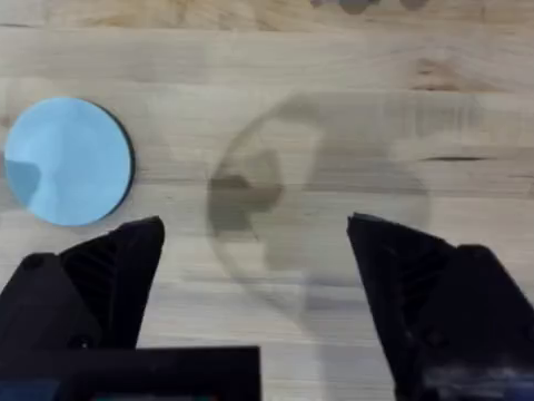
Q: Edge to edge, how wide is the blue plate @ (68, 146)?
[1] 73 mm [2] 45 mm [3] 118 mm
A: 3
